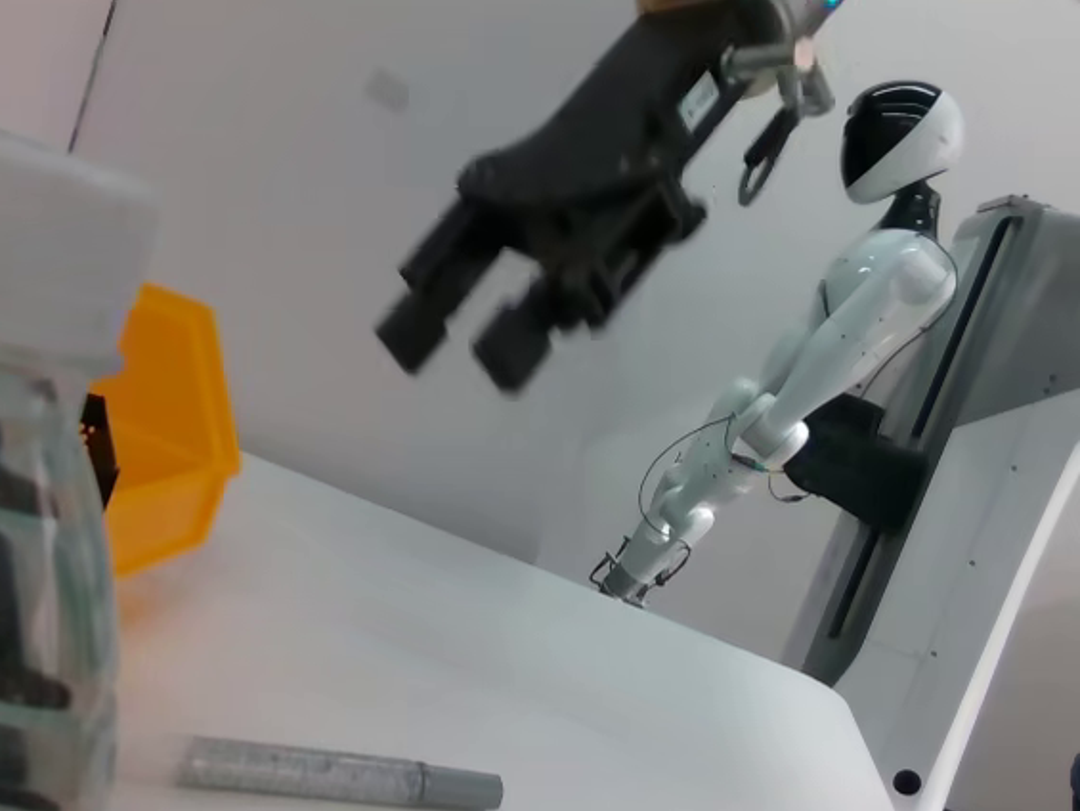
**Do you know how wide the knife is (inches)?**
about 0.6 in

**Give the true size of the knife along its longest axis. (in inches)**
about 4.4 in

